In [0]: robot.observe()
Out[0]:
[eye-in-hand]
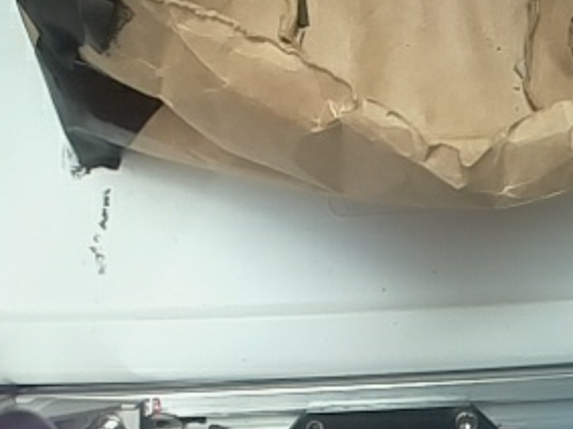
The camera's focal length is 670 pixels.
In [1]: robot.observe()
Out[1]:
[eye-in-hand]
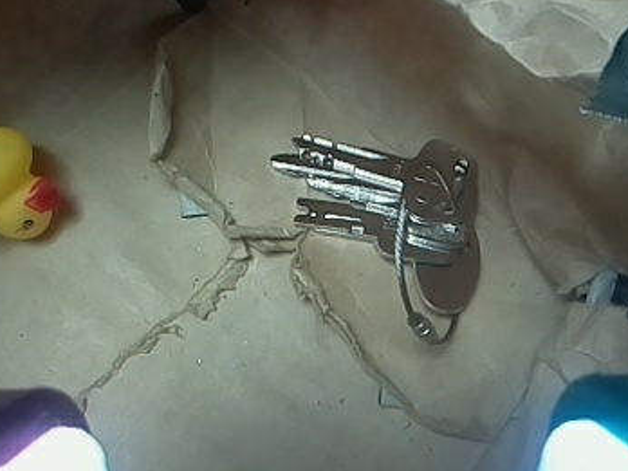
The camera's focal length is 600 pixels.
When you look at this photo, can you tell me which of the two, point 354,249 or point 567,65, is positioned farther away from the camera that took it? point 354,249
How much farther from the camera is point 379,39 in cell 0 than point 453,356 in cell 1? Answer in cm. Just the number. 11.5
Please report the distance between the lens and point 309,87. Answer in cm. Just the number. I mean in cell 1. 18.5
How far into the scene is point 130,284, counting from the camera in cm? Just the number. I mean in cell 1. 16.7
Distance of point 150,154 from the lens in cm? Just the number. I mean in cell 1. 16.4
